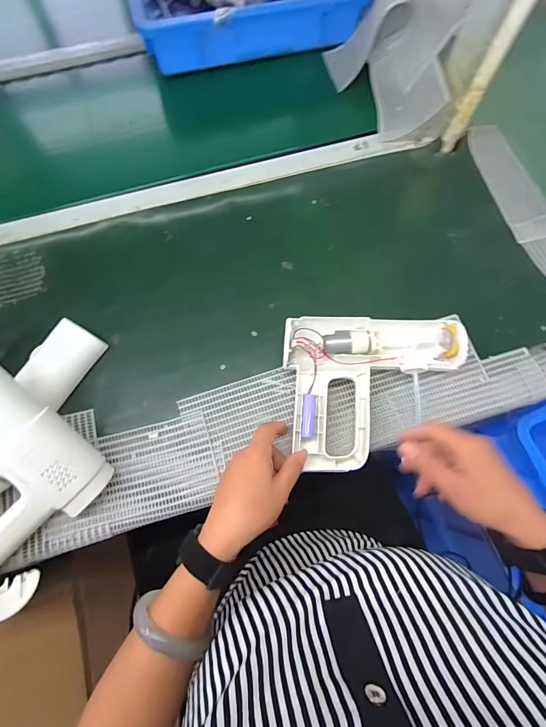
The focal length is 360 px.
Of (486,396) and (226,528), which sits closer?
(226,528)

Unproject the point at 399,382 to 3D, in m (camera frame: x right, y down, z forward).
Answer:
(0.157, 0.024, 0.448)

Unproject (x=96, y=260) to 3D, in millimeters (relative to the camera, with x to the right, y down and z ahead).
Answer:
(-235, -138, 484)

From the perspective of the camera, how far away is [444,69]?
19.36 inches

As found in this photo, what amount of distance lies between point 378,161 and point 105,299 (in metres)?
0.446

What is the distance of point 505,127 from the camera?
1.562 m

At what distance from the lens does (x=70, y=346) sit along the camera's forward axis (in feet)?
1.460

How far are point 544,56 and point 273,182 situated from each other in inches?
69.16

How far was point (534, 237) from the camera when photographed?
51.1cm

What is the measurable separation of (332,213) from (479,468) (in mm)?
393

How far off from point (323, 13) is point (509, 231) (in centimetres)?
45.2

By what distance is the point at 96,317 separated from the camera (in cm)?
46.8

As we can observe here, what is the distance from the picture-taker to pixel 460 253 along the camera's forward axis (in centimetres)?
51.1

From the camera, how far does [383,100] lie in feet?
1.895

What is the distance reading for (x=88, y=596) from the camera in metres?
0.666

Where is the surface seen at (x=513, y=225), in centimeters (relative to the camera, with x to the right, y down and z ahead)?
(34.9, -20.1, 52.7)

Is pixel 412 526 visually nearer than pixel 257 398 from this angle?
No

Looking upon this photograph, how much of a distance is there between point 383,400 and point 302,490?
0.637ft

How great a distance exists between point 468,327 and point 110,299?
0.472 meters

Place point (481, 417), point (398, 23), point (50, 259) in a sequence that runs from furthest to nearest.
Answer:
point (398, 23)
point (50, 259)
point (481, 417)

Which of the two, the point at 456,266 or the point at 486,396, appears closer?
the point at 486,396

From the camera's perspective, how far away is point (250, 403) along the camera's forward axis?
0.451 metres

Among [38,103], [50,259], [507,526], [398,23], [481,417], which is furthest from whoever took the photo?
[38,103]
